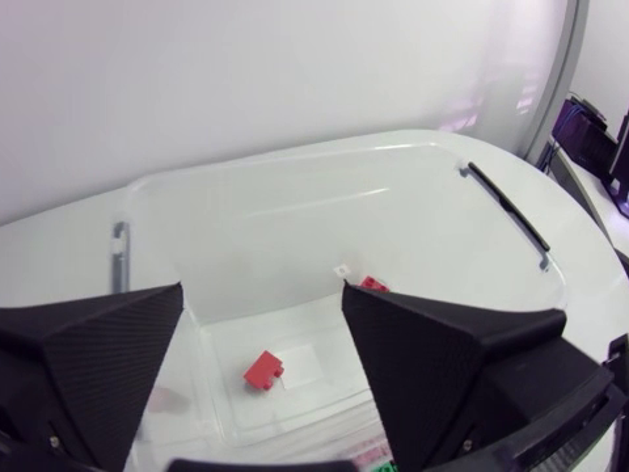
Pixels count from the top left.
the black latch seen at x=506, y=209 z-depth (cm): 20.6
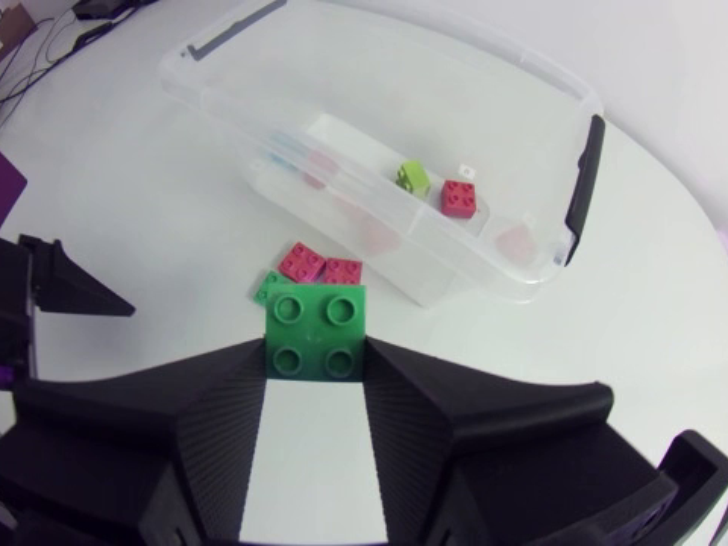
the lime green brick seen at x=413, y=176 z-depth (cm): 32.1
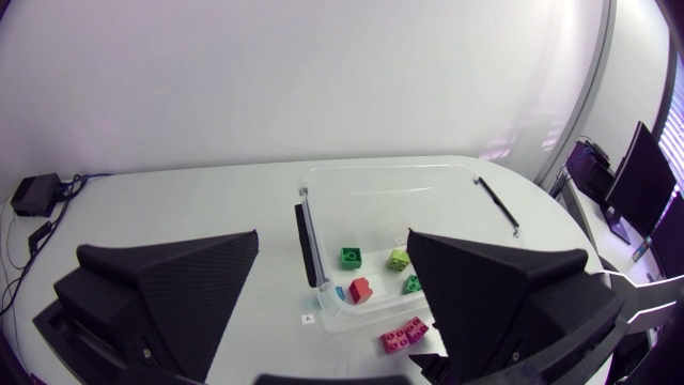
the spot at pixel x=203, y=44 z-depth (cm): 36.1
